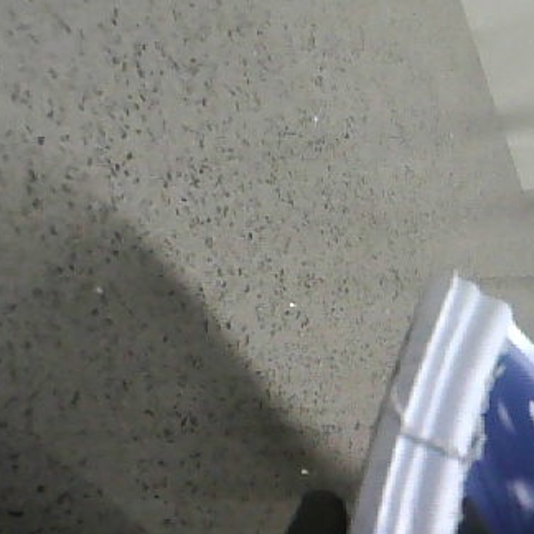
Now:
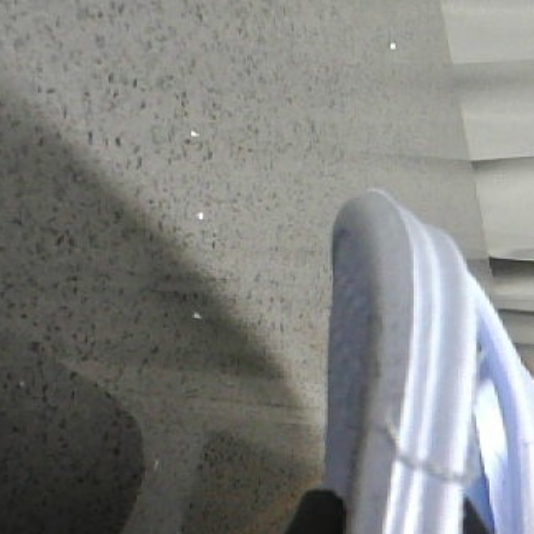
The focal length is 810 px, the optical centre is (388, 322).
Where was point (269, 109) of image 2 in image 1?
[356, 269]
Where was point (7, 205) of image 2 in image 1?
[138, 398]
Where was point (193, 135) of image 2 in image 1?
[292, 306]
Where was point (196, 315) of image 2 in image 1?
[304, 471]
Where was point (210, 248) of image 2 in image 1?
[312, 405]
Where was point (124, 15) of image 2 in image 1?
[228, 216]
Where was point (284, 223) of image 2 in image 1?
[378, 370]
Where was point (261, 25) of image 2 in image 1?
[344, 197]
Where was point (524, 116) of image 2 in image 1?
out of view
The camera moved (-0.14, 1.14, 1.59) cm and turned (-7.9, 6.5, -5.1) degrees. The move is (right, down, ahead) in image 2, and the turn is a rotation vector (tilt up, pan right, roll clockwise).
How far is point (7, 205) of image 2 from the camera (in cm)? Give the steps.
In image 1: (138, 398)
Lens distortion: small
With the camera's turn undone = (138, 398) rotated by (7.9, -6.5, 5.1) degrees = (33, 259)
Shift in y = 259 − 205 = 54 px
Pixels from centre = 259 − 322 = -63 px
Depth = (focal length × move down − pixels from centre × move ahead) ÷ shift = (810 × 1.14 − (-63) × 1.59) ÷ 54 = (923.4 − (-100.17)) ÷ 54 = 1023.57 ÷ 54 = 19.0 cm
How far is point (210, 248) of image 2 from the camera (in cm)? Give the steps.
In image 1: (312, 405)
Lens distortion: small
With the camera's turn undone = (312, 405) rotated by (7.9, -6.5, 5.1) degrees = (216, 282)
Shift in y = 282 − 248 = 34 px
Pixels from centre = 282 − 322 = -40 px
Depth = (focal length × move down − pixels from centre × move ahead) ÷ shift = (810 × 1.14 − (-40) × 1.59) ÷ 34 = (923.4 − (-63.6)) ÷ 34 = 987 ÷ 34 = 29.0 cm
